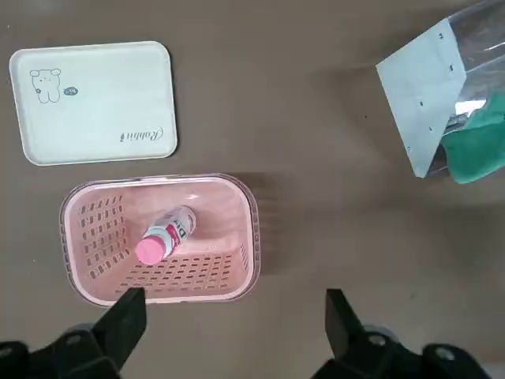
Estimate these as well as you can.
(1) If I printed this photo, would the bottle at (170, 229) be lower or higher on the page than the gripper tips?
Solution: Higher
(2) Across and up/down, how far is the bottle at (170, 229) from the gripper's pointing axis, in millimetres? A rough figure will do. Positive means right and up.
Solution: (-128, -47)
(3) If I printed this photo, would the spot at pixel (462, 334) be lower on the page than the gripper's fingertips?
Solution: Yes
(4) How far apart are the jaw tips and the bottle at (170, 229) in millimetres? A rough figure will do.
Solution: 349
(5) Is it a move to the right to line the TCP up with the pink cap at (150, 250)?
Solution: No
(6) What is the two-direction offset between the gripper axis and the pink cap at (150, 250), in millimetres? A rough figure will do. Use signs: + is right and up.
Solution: (-143, -65)
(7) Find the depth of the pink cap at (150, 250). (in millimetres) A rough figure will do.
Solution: 433
